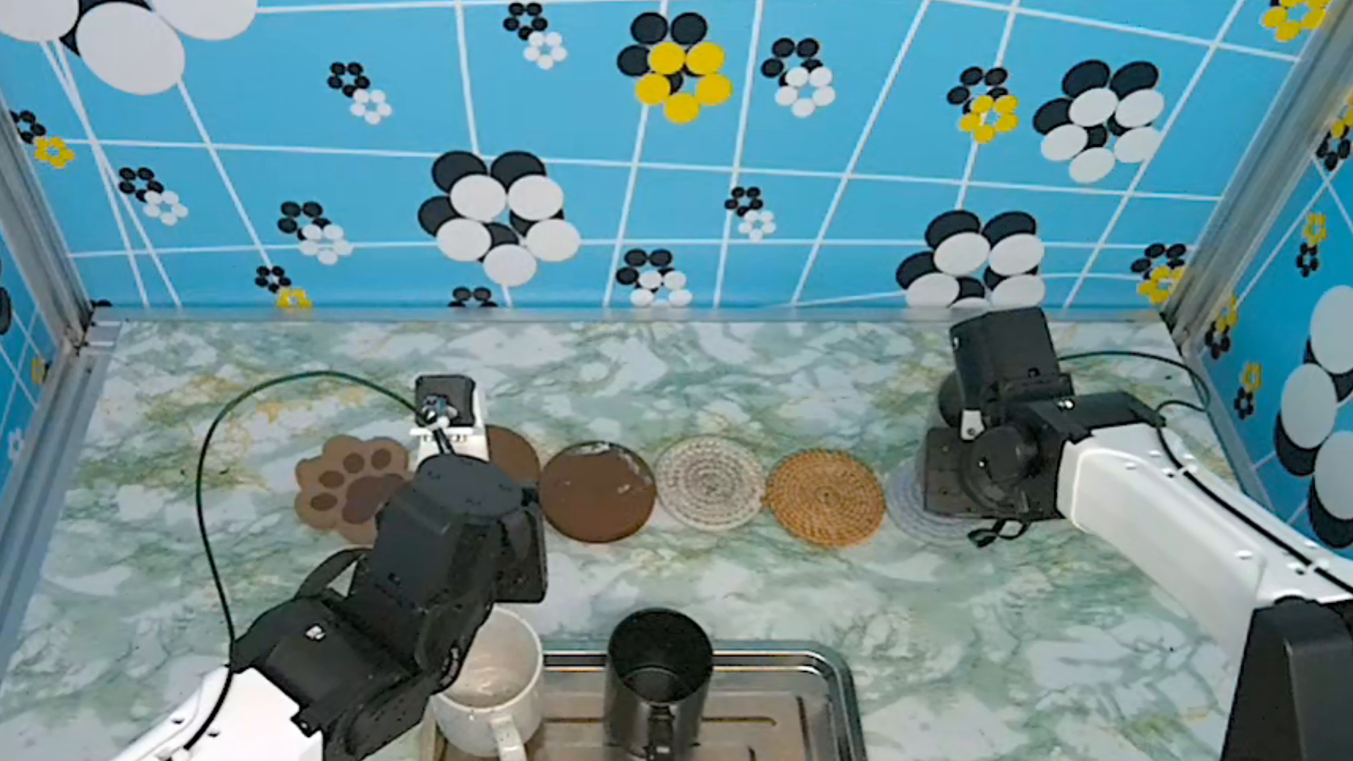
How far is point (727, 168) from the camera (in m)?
1.15
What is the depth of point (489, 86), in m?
1.06
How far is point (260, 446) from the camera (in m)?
1.12
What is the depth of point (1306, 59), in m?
1.02
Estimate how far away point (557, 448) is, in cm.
111.6
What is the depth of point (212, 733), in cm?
51.8
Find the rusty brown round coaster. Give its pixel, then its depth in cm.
(597, 489), 108.9 cm
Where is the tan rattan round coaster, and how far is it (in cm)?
(823, 497), 108.0 cm
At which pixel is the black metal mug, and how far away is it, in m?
(660, 662), 0.918 m
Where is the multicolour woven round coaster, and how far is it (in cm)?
(706, 484), 108.5 cm
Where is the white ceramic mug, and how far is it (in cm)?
(499, 689), 94.9 cm
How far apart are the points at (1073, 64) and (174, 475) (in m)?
0.91
